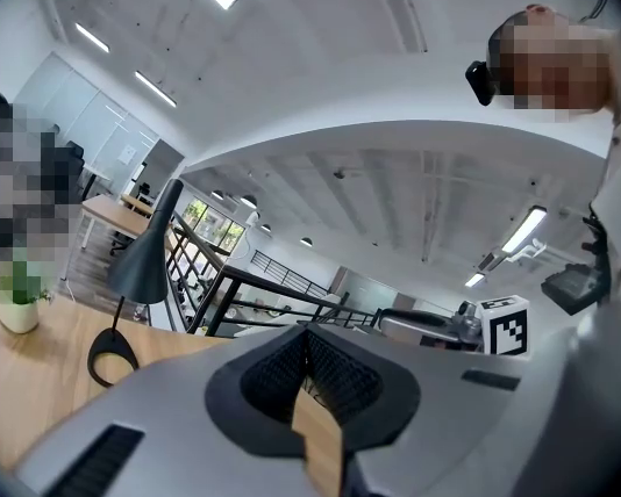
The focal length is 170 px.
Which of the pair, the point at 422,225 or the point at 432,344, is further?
the point at 422,225

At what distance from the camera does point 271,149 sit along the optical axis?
1.624 meters

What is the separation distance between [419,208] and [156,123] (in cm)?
658.2

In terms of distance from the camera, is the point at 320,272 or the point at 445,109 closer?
the point at 445,109

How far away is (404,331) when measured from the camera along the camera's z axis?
19.6 cm

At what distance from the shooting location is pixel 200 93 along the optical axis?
8.785 ft

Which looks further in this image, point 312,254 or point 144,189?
point 312,254

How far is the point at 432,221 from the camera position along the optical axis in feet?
10.909

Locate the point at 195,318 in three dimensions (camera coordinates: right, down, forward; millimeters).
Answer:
(-788, 504, 1050)

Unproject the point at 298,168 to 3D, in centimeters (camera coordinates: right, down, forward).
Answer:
(-28.7, -194.6, 401.5)

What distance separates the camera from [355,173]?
129.38 inches

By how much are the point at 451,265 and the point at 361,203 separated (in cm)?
343.1

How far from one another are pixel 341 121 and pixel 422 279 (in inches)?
234.32

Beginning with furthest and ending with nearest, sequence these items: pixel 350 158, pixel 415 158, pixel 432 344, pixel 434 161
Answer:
pixel 350 158
pixel 415 158
pixel 434 161
pixel 432 344

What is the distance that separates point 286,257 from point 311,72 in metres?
6.707

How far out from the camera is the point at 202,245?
4.771ft

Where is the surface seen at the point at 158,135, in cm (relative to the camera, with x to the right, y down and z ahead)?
(-387.9, -286.5, 305.3)

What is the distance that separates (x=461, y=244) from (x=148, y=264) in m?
5.036

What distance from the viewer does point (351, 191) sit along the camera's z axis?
388.5 cm

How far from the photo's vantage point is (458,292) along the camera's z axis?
4.850m

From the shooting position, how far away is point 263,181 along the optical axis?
5.356 metres

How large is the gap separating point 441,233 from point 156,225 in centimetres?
472.5

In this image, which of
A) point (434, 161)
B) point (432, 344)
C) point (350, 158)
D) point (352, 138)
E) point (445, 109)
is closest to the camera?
point (432, 344)
